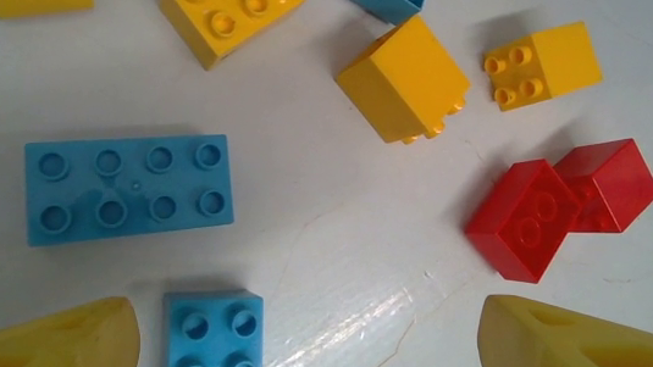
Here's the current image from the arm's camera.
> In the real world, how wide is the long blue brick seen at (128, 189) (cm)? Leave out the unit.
3.0
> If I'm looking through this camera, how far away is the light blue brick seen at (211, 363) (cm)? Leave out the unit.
15.5
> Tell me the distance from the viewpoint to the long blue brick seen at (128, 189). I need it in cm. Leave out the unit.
15.3
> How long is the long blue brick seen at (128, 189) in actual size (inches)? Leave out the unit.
2.5
